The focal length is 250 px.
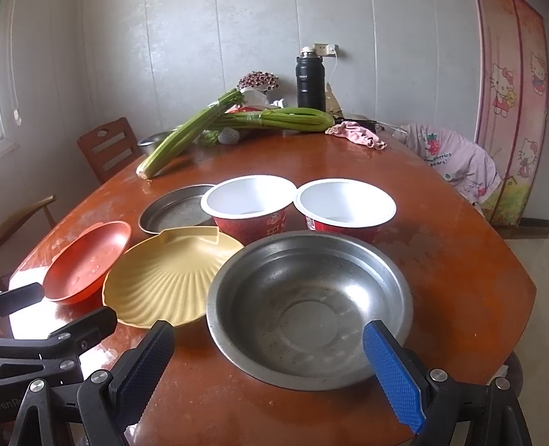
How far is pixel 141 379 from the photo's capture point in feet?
0.225

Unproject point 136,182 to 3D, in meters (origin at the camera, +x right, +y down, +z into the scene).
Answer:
(-0.323, -0.104, 0.530)

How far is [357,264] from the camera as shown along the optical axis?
0.206 meters

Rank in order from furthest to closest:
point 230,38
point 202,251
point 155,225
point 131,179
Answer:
point 230,38
point 131,179
point 155,225
point 202,251

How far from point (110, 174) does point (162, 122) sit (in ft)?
1.348

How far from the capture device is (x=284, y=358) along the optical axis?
6.44 inches

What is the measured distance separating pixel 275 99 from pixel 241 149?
73.1cm

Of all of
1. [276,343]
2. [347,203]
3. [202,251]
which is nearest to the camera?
[276,343]

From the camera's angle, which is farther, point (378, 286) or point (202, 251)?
point (202, 251)

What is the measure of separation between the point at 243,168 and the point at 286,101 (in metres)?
0.876

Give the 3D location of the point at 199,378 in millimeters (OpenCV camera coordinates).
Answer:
(-56, 113, 154)

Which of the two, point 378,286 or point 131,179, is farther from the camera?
point 131,179

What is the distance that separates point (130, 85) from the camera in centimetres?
110.9

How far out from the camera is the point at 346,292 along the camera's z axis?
0.207m

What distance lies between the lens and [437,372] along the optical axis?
0.065 metres

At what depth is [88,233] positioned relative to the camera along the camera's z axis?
300 mm

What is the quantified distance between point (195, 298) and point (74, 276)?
198 mm

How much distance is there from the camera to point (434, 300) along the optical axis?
198mm

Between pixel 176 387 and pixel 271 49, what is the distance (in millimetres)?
1347

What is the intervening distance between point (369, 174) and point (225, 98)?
0.469 meters

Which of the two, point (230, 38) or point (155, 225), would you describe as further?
point (230, 38)

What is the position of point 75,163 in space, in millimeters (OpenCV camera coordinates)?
(-1104, -376, 1065)

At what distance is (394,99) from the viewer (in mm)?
1150
